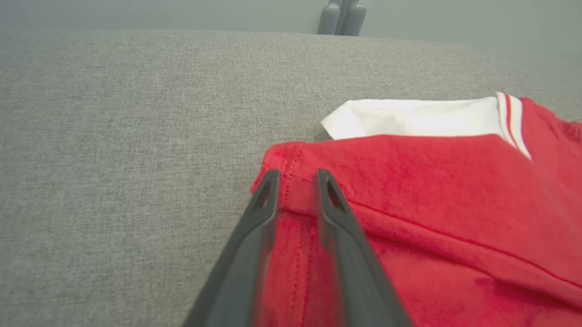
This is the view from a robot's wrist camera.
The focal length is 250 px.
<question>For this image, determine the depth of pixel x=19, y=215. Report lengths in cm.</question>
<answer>About 10.9 centimetres.</answer>
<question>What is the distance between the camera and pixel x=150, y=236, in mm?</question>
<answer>Looks like 112 millimetres.</answer>
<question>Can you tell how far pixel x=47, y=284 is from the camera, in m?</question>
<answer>Roughly 0.098 metres.</answer>
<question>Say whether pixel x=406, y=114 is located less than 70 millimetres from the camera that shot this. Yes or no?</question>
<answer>no</answer>
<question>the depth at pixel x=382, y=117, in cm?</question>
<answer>Depth: 13.9 centimetres.</answer>
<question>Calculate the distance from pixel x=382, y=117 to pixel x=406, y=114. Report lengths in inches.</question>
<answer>roughly 0.5 inches</answer>
